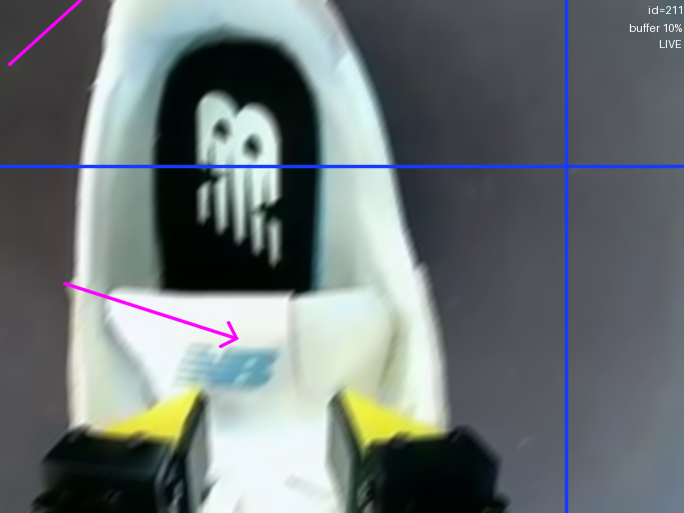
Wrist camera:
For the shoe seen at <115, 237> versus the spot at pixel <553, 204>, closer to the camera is the shoe seen at <115, 237>.
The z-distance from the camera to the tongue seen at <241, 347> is 11.0 cm.
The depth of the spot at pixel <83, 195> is 10.7 cm.
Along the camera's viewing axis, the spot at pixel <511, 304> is 22.2 cm out.
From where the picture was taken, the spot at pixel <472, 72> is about 20.1 cm away.
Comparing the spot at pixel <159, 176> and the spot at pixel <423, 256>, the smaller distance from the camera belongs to the spot at pixel <159, 176>.
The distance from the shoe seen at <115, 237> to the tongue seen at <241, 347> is 4.9 cm.
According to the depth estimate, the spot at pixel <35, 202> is 18.1 cm from the camera.
